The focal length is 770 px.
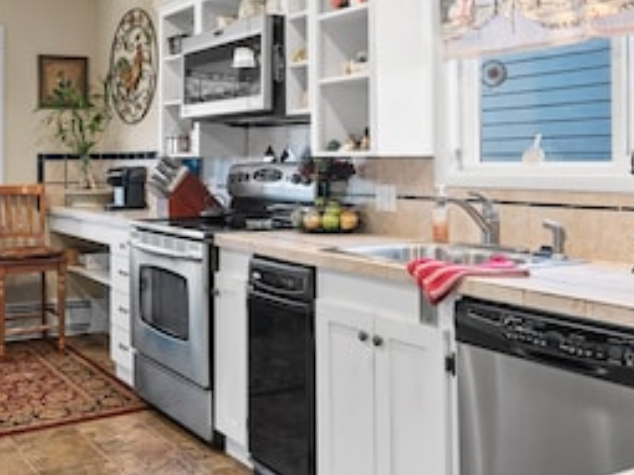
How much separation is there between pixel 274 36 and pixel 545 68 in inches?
47.6

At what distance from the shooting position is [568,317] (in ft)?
6.29

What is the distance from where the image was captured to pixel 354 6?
10.0ft

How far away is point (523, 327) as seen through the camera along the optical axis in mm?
2022

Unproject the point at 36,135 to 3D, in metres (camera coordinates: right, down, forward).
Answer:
(-2.02, -0.73, 5.26)

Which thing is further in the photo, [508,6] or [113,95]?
[113,95]

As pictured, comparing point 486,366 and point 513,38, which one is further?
point 513,38

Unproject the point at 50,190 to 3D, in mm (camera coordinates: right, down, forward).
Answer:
(-1917, -336, 5322)

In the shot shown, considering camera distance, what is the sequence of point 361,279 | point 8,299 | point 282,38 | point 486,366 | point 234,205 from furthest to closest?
point 8,299
point 234,205
point 282,38
point 361,279
point 486,366

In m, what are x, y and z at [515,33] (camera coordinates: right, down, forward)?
(0.61, -0.65, 2.56)

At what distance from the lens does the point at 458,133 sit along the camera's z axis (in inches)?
115

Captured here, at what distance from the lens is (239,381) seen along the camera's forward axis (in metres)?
3.10

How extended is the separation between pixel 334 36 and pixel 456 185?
857mm

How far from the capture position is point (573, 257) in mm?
2574

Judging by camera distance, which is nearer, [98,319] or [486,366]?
[486,366]

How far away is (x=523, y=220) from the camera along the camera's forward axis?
2718mm

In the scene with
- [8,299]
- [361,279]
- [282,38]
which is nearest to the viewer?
[361,279]

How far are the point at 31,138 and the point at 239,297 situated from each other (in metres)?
2.92

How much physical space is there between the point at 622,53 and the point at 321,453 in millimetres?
1562

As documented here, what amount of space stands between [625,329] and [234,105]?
220 centimetres

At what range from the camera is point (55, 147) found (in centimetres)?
535

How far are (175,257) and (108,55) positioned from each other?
2.64 metres

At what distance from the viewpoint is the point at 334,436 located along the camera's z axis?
265cm
